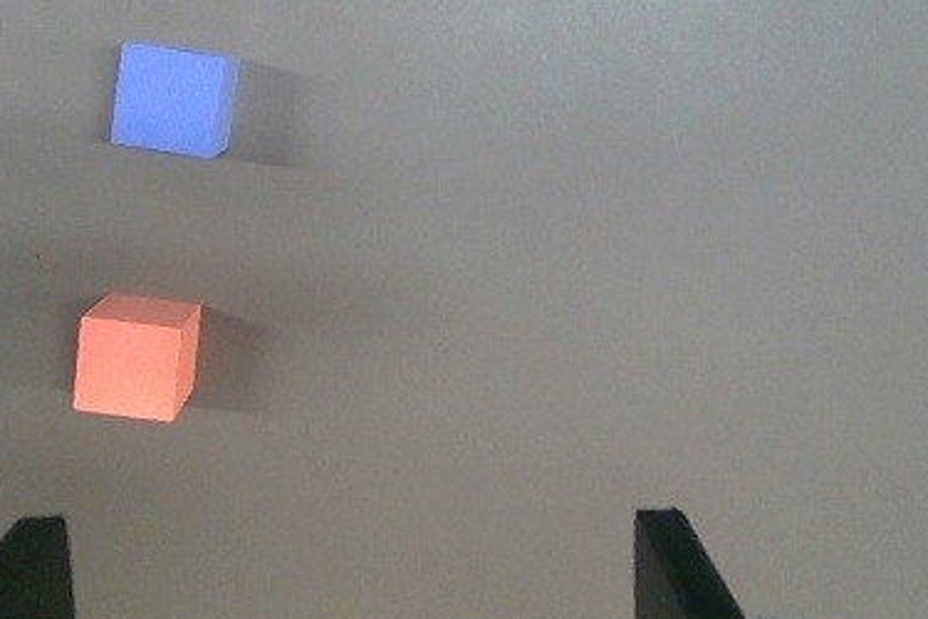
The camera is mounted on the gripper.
Question: Would you need to slide right to line up with the purple block @ x=174, y=97?
A: Yes
B: No
Answer: B: No

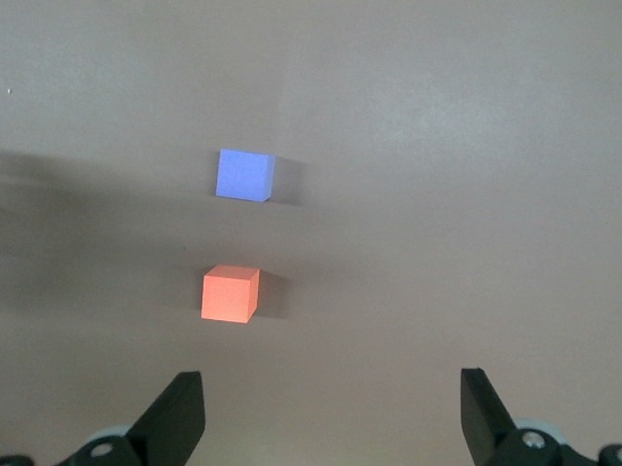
Question: Would you need to slide right to line up with the purple block?
A: No
B: Yes
Answer: A: No

